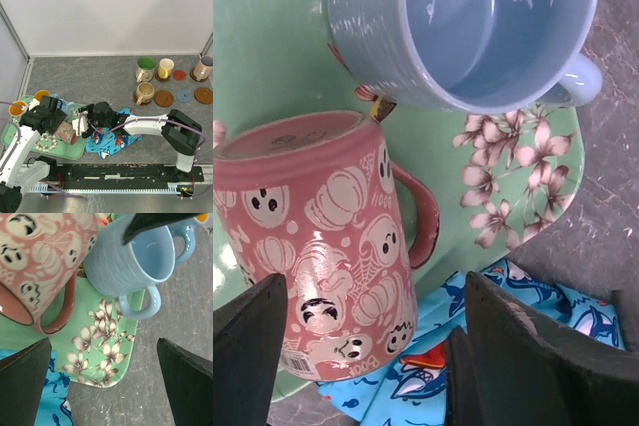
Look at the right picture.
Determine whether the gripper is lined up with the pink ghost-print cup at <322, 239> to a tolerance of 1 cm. No.
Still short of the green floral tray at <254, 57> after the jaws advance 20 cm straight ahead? No.
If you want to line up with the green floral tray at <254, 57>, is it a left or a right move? Left.
